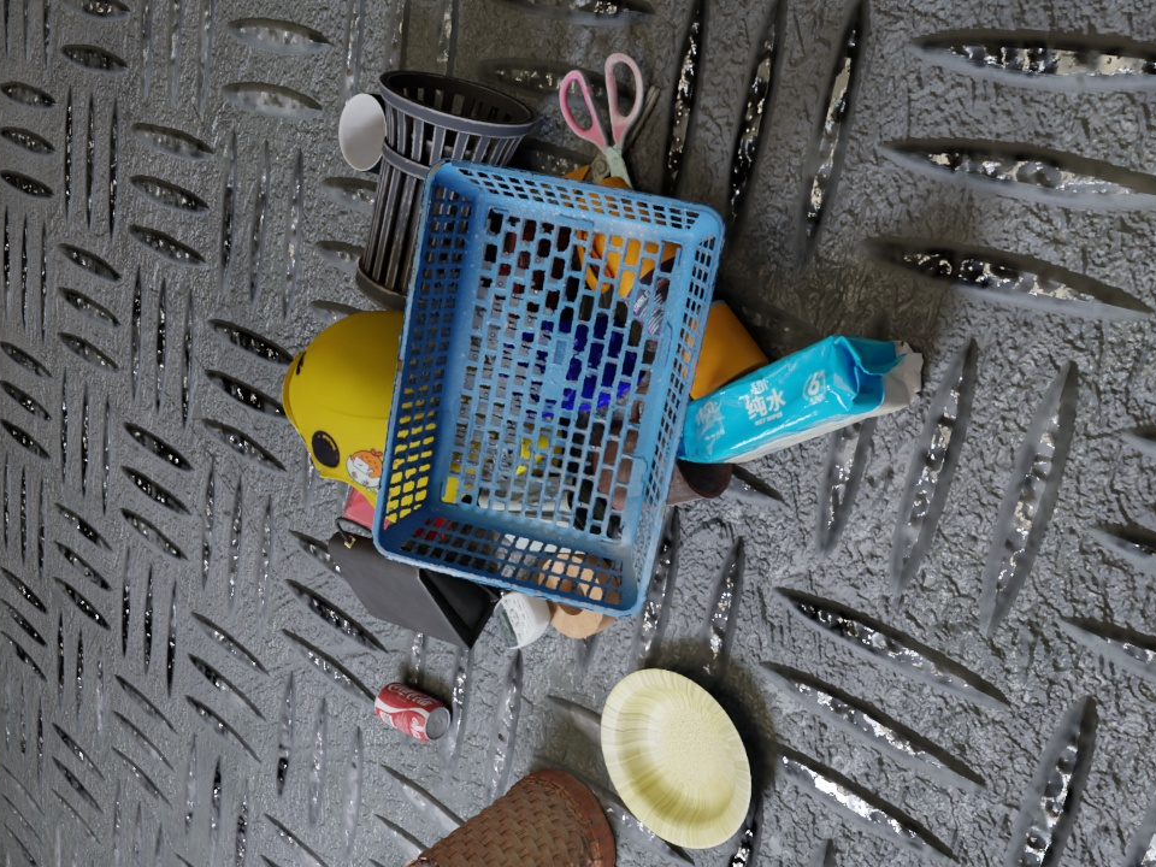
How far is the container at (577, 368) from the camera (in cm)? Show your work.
Edge pixels: (515, 362), (639, 362)
Real size across the view ≈ 12.5 cm
Apparent size = 639 - 515 = 124 px
Focal length ≈ 1100 px
Depth = focal length × real size / apparent size = 1100 × 12.5 / 124 = 110.9 cm
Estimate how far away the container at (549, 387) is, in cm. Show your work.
Edge pixels: (584, 183), (509, 590)
Real size across the view ≈ 36.8 cm
Apparent size = √((584 - 509)² + (590 - 183)²) = 414 px
Depth = focal length × real size / apparent size = 1100 × 36.8 / 414 = 97.8 cm
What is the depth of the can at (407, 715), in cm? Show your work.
Edge pixels: (377, 695), (448, 729)
Real size across the view ≈ 10.1 cm
Apparent size = √((448 - 377)² + (729 - 695)²) = 79 px
Depth = focal length × real size / apparent size = 1100 × 10.1 / 79 = 140.6 cm
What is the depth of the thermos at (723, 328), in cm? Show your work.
Edge pixels: (589, 164), (718, 388)
Real size across the view ≈ 24.2 cm
Apparent size = √((718 - 589)² + (388 - 164)²) = 258 px
Depth = focal length × real size / apparent size = 1100 × 24.2 / 258 = 103.2 cm
